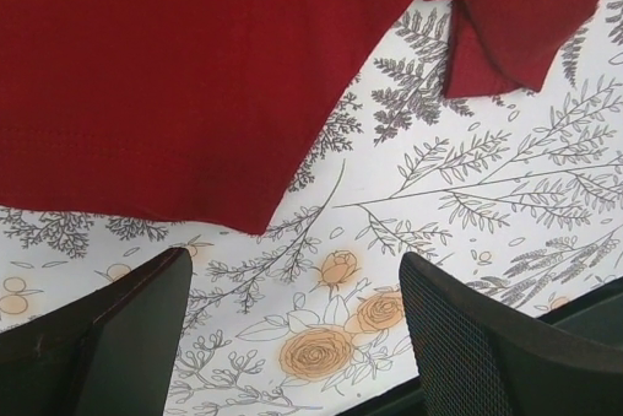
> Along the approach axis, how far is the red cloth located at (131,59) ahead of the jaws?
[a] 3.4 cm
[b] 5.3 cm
b
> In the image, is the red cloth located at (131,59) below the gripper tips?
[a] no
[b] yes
a
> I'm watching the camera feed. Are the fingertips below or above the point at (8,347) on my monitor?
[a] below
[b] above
b
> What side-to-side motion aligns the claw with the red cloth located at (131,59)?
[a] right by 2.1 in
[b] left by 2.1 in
b
